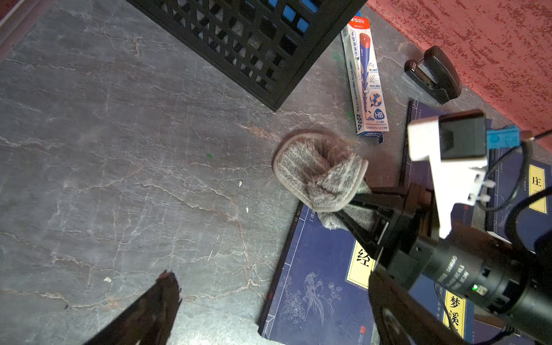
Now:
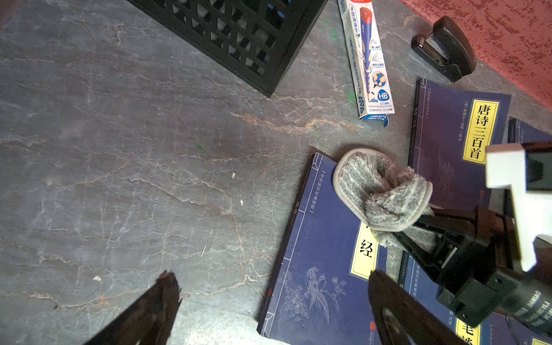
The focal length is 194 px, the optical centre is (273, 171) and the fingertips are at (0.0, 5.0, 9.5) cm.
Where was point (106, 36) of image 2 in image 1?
[125, 47]
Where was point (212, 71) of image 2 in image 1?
[223, 85]
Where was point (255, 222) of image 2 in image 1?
[259, 228]
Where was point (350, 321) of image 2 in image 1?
[343, 324]
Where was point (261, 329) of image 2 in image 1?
[262, 331]
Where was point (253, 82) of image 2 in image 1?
[261, 97]
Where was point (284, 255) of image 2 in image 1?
[285, 260]
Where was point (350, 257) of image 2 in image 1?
[347, 265]
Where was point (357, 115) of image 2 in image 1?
[355, 131]
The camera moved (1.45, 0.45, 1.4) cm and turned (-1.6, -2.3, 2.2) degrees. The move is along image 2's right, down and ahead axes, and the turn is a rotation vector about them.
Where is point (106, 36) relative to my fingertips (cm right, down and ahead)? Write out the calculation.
In image 1: (125, 47)
Lens distortion: small
Without the rotation = (125, 47) rotated by (1.6, 2.3, -2.2) degrees = (130, 49)
Parallax in x = 130 - 106 = 24 px
Pixels from centre = 130 - 273 = -143 px
Depth = (focal length * move right - pixels from centre * move ahead) / parallax = (194 * 1.45 - (-143) * 1.4) / 24 = (281.3 - (-200.2)) / 24 = 481.5 / 24 = 20.1 cm
Right of the camera ~ -17.4 cm
Down from the camera ~ -13.2 cm
From the fingertips = (right, down, depth) - fingertips = (-17.4, -13.2, 20.1) - (0.0, 5.0, 9.5) = (-17.4, -18.2, 10.6) cm
Between the fingers? no
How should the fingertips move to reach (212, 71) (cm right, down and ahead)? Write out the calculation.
In image 1: (223, 85)
Lens distortion: small
Without the rotation = (223, 85) rotated by (1.6, 2.3, -2.2) degrees = (227, 81)
Parallax in x = 227 - 212 = 15 px
Pixels from centre = 227 - 273 = -46 px
Depth = (focal length * move right - pixels from centre * move ahead) / parallax = (194 * 1.45 - (-46) * 1.4) / 15 = (281.3 - (-64.4)) / 15 = 345.7 / 15 = 23.0 cm
Right of the camera ~ -7.2 cm
Down from the camera ~ -11.0 cm
From the fingertips = (right, down, depth) - fingertips = (-7.2, -11.0, 23.0) - (0.0, 5.0, 9.5) = (-7.2, -16.0, 13.5) cm
Between the fingers? no
